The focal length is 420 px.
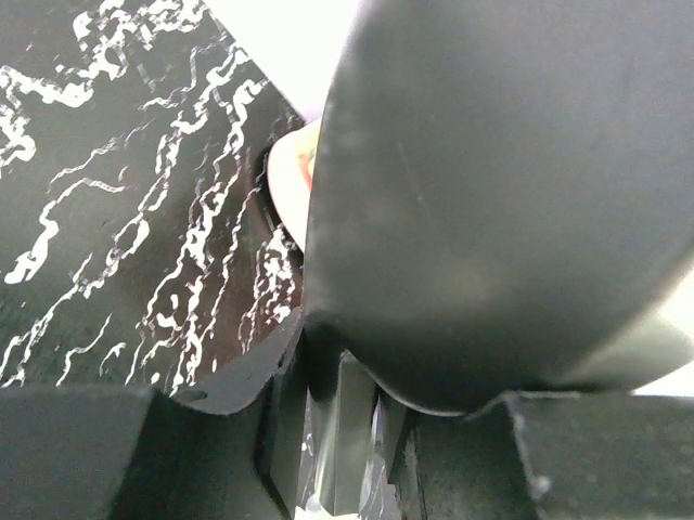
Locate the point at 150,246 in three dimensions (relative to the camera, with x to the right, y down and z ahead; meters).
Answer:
(-0.173, -0.015, 0.367)

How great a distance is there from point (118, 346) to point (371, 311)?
31.0cm

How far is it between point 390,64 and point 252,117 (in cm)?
51.6

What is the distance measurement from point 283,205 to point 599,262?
475 millimetres

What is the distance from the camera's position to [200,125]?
459mm

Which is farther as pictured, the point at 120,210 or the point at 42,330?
the point at 120,210

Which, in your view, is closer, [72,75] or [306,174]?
[72,75]

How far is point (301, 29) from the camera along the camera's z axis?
0.542 meters

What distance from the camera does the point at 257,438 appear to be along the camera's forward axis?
6.7 centimetres

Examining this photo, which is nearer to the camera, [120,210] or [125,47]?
[120,210]

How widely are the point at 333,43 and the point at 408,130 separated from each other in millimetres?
557

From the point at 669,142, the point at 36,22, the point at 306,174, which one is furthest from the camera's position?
the point at 306,174

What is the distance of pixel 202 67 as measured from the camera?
0.486 m

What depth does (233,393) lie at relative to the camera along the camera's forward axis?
71 mm

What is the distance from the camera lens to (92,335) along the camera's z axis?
1.006ft

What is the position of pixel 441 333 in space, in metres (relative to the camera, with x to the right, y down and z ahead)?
(0.014, 0.010, 0.062)

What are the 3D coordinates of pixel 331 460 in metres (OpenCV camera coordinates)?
(-0.005, 0.052, 0.111)

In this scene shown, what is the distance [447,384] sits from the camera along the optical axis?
6.3cm

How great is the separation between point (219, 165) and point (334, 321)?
1.392 feet

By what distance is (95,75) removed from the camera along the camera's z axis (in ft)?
1.207

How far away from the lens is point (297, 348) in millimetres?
99

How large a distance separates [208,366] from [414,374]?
0.350 meters

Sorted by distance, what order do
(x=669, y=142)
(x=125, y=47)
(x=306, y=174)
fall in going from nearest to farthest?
(x=669, y=142) → (x=125, y=47) → (x=306, y=174)
